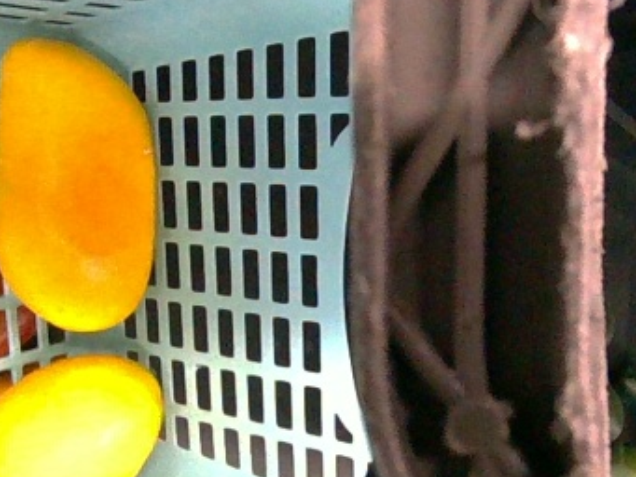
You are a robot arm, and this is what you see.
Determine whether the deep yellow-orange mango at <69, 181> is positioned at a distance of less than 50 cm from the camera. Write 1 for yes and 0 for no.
1
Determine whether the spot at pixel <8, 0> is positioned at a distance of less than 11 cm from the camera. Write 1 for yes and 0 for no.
0
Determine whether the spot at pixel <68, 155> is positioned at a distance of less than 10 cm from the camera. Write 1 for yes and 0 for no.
0
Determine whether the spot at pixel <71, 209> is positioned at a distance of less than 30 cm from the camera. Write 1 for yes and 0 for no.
1
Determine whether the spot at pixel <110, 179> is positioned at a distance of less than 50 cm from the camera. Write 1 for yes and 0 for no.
1
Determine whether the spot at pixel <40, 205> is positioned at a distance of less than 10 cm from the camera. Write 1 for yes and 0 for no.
0
